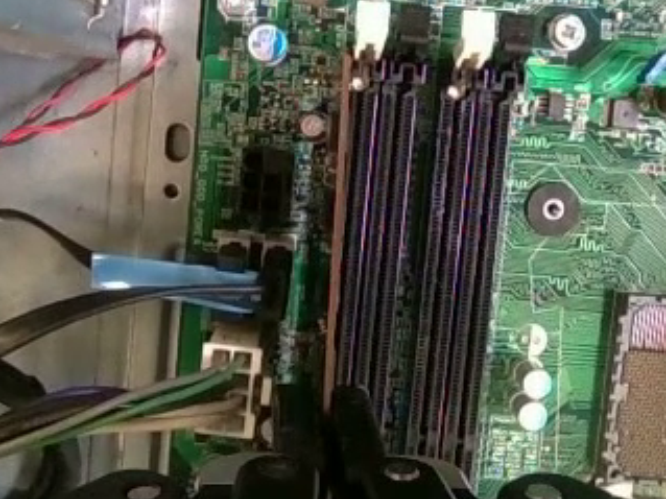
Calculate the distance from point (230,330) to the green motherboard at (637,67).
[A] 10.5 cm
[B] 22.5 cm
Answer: A
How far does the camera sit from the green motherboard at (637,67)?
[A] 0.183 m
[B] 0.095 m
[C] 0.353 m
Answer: A
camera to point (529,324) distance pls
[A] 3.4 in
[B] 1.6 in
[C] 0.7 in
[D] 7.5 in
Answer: D
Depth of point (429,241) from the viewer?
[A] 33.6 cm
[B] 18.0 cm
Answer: B
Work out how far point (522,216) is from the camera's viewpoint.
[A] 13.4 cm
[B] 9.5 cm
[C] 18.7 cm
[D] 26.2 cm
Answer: C
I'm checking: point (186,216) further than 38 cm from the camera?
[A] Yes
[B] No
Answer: B
